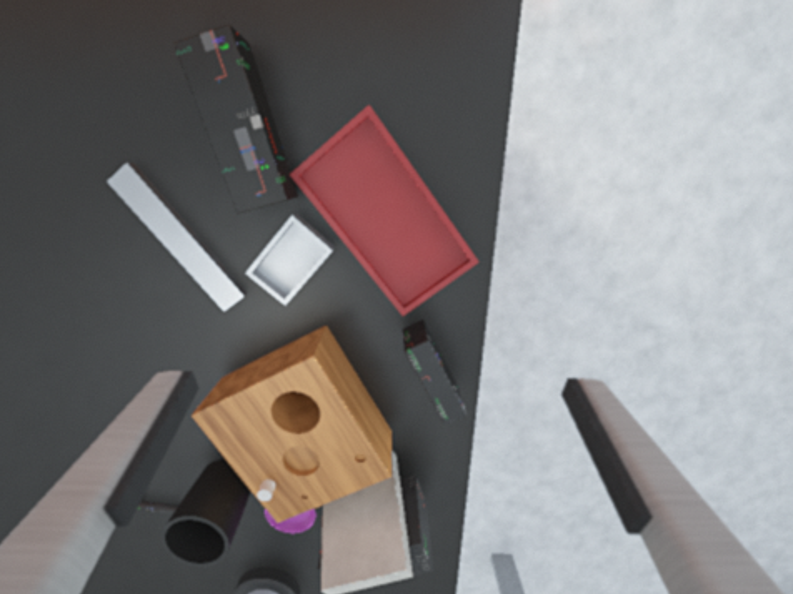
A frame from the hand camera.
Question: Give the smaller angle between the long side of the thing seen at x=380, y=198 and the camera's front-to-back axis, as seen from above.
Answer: 34°

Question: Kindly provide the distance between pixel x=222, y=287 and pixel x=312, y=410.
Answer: 15.6cm

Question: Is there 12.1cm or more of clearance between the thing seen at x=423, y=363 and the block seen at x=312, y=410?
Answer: No

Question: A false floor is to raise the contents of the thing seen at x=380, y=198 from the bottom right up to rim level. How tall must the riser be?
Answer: 1.0cm

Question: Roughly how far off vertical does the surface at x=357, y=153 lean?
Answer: 90°

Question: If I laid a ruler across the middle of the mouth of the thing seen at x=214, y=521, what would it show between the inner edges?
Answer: 6.3cm

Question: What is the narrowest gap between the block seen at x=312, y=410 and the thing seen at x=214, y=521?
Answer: 4.5cm

